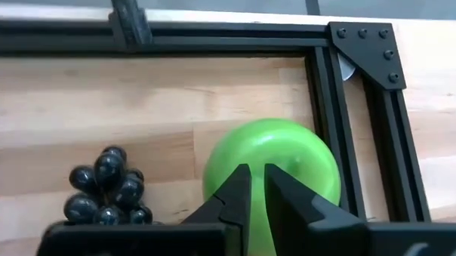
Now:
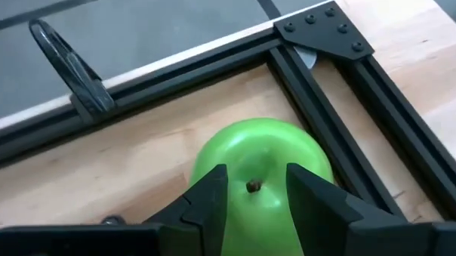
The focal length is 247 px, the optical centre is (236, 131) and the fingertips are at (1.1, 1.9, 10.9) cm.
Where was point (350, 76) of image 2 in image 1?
[375, 102]
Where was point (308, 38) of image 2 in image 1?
[354, 51]
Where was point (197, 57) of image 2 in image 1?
[245, 25]
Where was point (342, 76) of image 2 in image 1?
[366, 98]
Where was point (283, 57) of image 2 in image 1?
[324, 59]
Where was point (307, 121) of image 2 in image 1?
[321, 126]
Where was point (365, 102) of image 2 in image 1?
[376, 129]
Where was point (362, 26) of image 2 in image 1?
[404, 59]
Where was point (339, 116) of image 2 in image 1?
[351, 134]
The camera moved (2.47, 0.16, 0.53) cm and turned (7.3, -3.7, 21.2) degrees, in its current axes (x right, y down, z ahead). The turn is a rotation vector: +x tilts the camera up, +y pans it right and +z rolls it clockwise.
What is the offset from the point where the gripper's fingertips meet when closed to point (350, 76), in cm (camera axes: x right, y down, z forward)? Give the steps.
Match in image 1: (375, 102)
Lens distortion: small
Corrected for the turn = (375, 102) rotated by (-7.3, 3.7, -21.2) degrees = (379, 80)
Parallax in x = 379 - 350 = 29 px
Pixels from centre = 379 - 236 = 143 px
Depth = (focal length · move right - pixels from centre · move ahead) / parallax = (247 · 2.47 - 143 · 0.53) / 29 = (610.09 - 75.79) / 29 = 534.3 / 29 = 18.4 cm
Right of the camera = (x - centre x) · depth / focal length = (350 - 236) · 18.4 / 247 = 8.5 cm
Down from the camera = (y - centre y) · depth / focal length = (76 - 131) · 18.4 / 247 = -4.1 cm
Offset = (right, down, depth) - fingertips = (8.5, -4.1, 18.4) - (1.1, 1.9, 10.9) = (7.4, -6.0, 7.5) cm
Would the fingertips close on that exact spot? no
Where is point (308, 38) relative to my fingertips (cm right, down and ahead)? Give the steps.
Match in image 1: (354, 51)
Lens distortion: small
Corrected for the turn = (354, 51) rotated by (-7.3, 3.7, -21.2) degrees = (337, 43)
Parallax in x = 337 - 308 = 29 px
Pixels from centre = 337 - 236 = 101 px
Depth = (focal length · move right - pixels from centre · move ahead) / parallax = (247 · 2.47 - 101 · 0.53) / 29 = (610.09 - 53.53) / 29 = 556.56 / 29 = 19.2 cm
Right of the camera = (x - centre x) · depth / focal length = (308 - 236) · 19.2 / 247 = 5.6 cm
Down from the camera = (y - centre y) · depth / focal length = (38 - 131) · 19.2 / 247 = -7.2 cm
Offset = (right, down, depth) - fingertips = (5.6, -7.2, 19.2) - (1.1, 1.9, 10.9) = (4.5, -9.1, 8.3) cm
Would the fingertips close on that exact spot? no
